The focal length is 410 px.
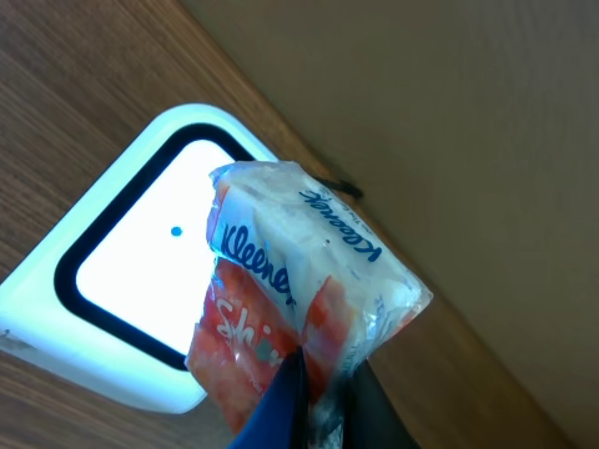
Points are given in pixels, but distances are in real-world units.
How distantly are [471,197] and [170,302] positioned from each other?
0.686 ft

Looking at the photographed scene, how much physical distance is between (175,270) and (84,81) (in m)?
0.13

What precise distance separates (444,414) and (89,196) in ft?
1.25

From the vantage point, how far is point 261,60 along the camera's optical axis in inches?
10.45

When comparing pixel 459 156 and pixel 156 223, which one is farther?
pixel 459 156

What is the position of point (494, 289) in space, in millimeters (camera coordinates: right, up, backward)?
(176, -59, -351)

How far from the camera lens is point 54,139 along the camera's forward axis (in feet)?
0.68

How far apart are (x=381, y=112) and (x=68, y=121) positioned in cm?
17.4

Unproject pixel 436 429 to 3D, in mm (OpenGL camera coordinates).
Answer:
(131, -197, -379)

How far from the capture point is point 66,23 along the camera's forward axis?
216 mm

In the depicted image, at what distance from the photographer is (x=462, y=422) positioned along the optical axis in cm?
41.0

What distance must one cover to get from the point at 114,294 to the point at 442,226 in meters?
0.24

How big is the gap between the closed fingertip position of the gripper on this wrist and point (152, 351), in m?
0.09

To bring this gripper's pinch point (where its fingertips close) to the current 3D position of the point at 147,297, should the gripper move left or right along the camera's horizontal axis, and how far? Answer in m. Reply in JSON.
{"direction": "left", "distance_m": 0.063}

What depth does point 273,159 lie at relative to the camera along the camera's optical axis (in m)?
0.18

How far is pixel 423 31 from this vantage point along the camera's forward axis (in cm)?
19.8

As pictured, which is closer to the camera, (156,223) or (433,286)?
(156,223)

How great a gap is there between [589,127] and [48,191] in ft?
0.89

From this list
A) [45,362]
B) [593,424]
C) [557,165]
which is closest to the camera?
[45,362]

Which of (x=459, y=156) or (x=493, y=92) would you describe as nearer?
(x=493, y=92)

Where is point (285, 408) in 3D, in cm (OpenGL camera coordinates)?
(-0.2, -3.0, -6.7)

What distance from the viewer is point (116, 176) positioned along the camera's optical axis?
0.15 meters

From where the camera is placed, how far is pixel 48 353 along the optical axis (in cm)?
14.8

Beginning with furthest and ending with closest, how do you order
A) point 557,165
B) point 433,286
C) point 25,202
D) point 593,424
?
1. point 593,424
2. point 433,286
3. point 557,165
4. point 25,202

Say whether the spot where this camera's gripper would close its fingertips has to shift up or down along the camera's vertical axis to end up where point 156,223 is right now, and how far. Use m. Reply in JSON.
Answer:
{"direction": "up", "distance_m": 0.035}

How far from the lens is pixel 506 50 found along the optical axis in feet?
0.60

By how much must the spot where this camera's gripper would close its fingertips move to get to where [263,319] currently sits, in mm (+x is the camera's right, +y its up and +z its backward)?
(-15, 10, -9)
